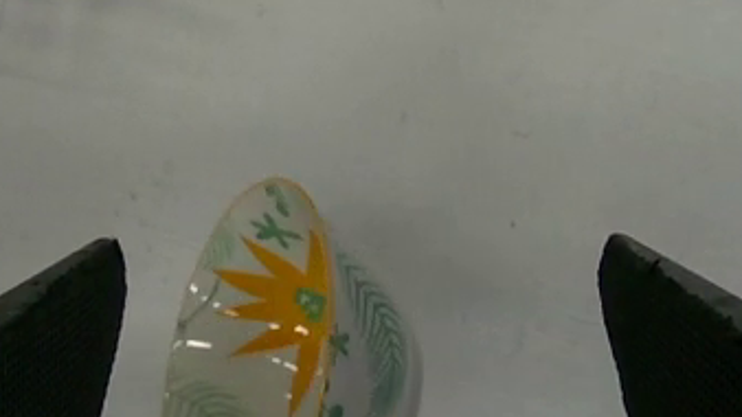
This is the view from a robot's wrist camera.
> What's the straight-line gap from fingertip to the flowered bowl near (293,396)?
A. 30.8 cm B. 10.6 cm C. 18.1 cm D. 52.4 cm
C.
